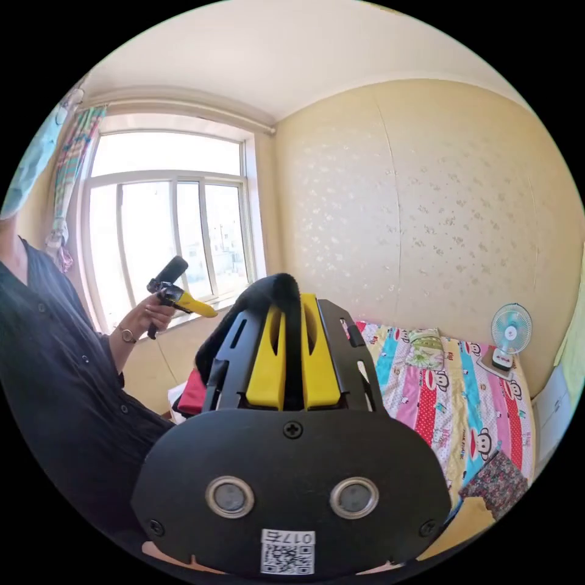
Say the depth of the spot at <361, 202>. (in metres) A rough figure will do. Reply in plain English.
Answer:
Maybe 1.5 m.
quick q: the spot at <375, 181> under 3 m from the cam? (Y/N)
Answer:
Y
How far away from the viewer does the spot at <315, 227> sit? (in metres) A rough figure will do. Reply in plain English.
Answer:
Maybe 1.9 m.
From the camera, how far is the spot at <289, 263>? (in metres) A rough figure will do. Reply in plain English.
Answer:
I'd estimate 2.2 m.
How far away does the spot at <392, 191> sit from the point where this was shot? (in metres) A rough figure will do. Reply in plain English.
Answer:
Estimated at 1.3 m.
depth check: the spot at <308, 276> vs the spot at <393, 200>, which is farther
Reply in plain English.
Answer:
The spot at <308, 276>, by depth.
